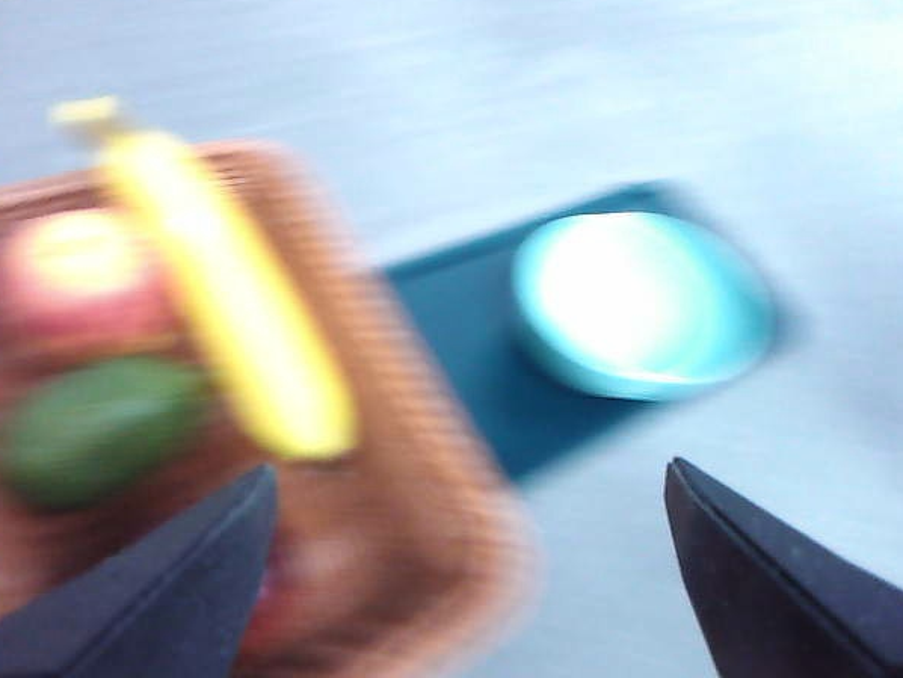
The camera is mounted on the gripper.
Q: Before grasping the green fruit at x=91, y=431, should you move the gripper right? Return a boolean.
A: False
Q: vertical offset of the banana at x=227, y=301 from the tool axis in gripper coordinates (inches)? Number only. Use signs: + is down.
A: 1.5
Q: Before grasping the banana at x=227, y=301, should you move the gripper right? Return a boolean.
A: False
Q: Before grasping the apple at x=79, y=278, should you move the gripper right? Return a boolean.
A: False
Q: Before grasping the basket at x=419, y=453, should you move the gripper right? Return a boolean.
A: False
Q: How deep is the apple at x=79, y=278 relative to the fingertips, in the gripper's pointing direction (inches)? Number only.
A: 7.1
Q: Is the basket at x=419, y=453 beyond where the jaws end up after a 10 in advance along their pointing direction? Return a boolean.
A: False
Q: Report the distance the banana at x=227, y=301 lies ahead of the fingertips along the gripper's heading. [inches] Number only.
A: 8.2
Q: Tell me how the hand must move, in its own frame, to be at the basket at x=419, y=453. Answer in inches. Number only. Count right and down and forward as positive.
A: -1.0, 3.7, 6.3
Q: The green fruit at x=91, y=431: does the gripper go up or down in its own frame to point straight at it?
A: down
